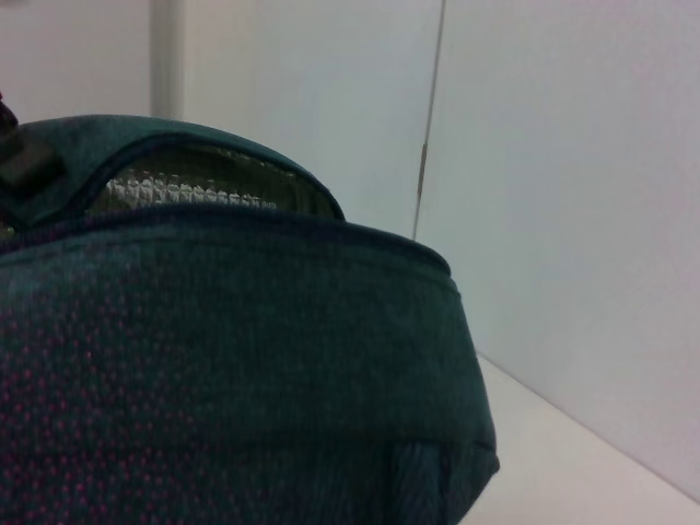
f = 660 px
the surface at column 549, row 24–the surface at column 681, row 186 distance: 12.7 centimeters
the surface at column 415, row 65 distance to camera: 51.1 centimeters
the surface at column 212, row 98-the surface at column 549, row 24 closer to camera: the surface at column 549, row 24
the surface at column 521, row 149 depth value: 42.3 centimeters
depth at the surface at column 681, row 186: 33.8 centimeters
the surface at column 521, row 149 distance from the surface at column 459, row 96: 7.0 centimeters
the surface at column 607, row 466 depth estimate: 38.5 centimeters
